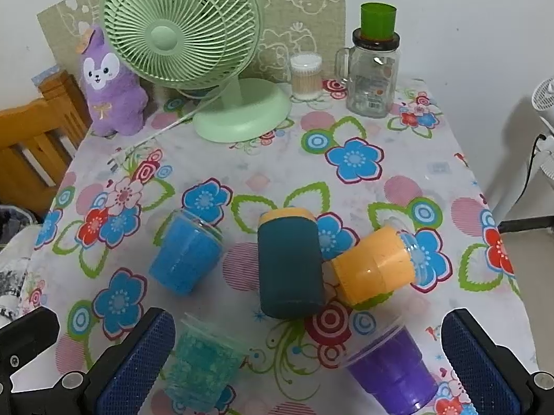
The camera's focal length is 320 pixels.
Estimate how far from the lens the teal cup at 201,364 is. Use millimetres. ~249 millimetres.
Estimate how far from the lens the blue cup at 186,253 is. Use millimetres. ~322 millimetres.
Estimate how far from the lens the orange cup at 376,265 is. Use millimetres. ~300 millimetres.
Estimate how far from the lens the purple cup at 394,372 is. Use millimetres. ~238 millimetres.
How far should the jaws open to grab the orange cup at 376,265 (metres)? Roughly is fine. ~0.07 metres.
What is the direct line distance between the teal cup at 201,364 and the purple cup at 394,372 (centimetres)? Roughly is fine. ~16 centimetres.
